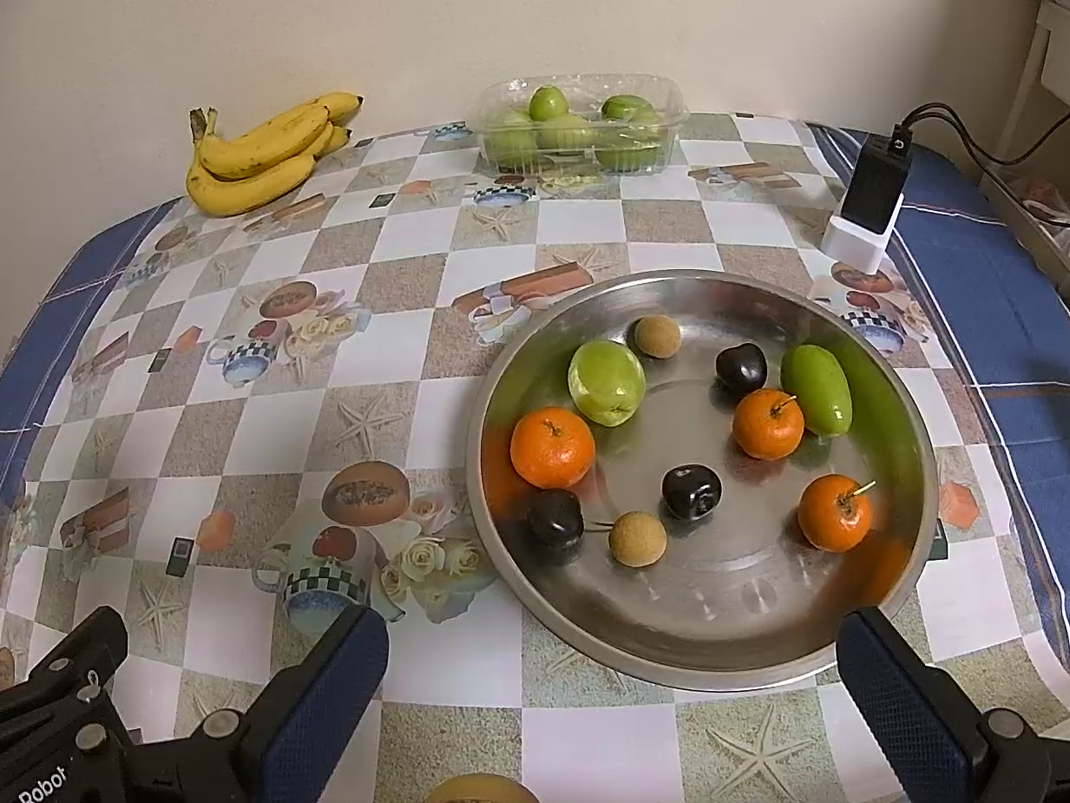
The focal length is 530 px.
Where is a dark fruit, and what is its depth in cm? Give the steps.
Position in the image: (690, 490)
Edge pixels: (663, 499), (721, 484)
Apparent size = sqrt((721 - 663)^2 + (499 - 484)^2) = 60 px
True size ≈ 2.8 cm
Depth = focal length * true size / apparent size = 530 * 2.8 / 60 = 24.7 cm
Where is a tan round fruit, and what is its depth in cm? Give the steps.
Position in the image: (637, 536)
Edge pixels: (609, 539), (666, 539)
Apparent size = 666 - 609 = 57 px
True size ≈ 2.6 cm
Depth = focal length * true size / apparent size = 530 * 2.6 / 57 = 24.2 cm
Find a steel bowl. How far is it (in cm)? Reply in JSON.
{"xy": [738, 607], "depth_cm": 23.9}
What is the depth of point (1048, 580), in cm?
23.5
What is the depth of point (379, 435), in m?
0.289
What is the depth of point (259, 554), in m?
0.247
